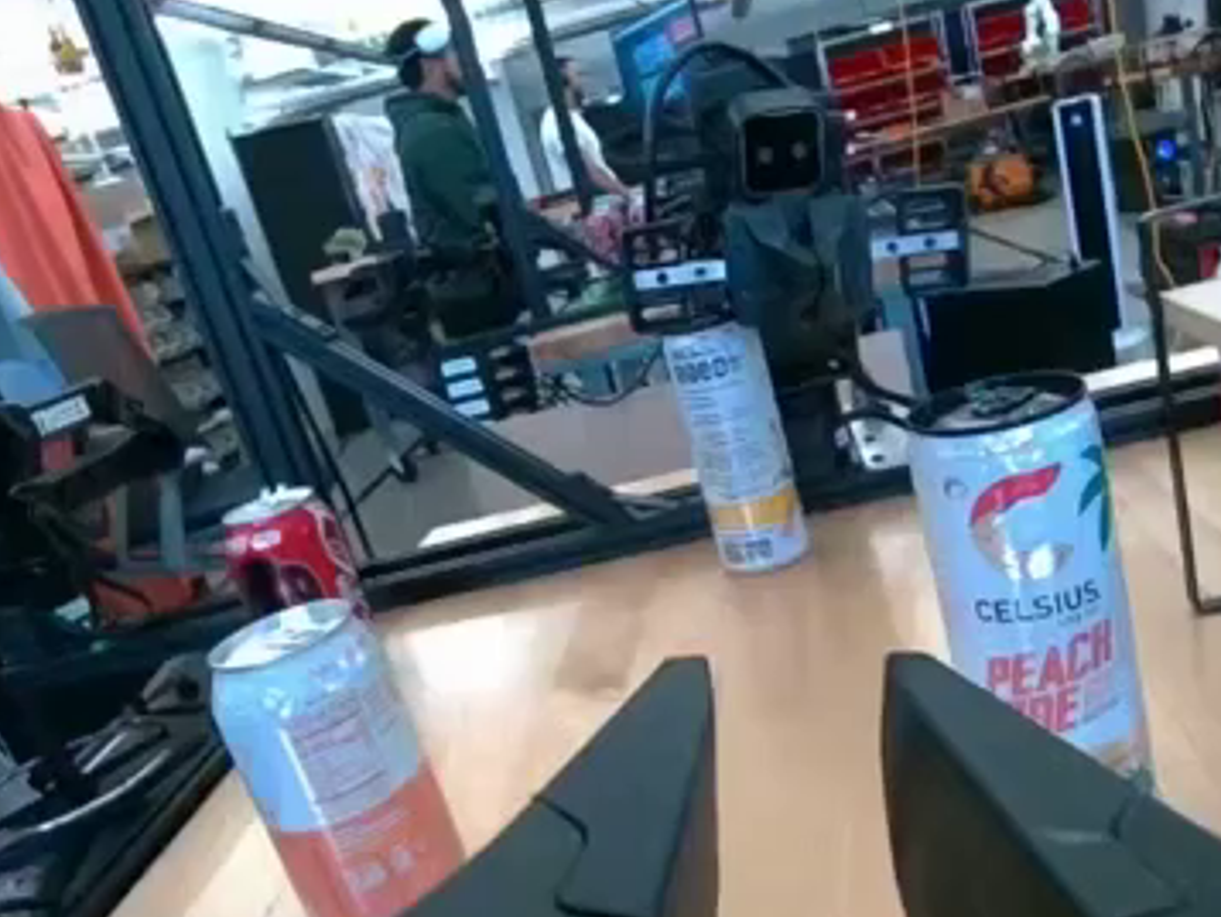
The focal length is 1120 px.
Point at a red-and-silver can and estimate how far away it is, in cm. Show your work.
Pixel: (1007, 436)
Endpoints: (941, 605), (1120, 573)
Apparent size = √((1120 − 941)² + (605 − 573)²) = 182 px
Physical size ≈ 5.3 cm
Distance from the camera = focal length × physical size / apparent size = 1120 × 5.3 / 182 = 32.6 cm
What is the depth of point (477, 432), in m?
0.773
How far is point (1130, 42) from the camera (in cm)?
387.4
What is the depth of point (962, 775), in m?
0.082
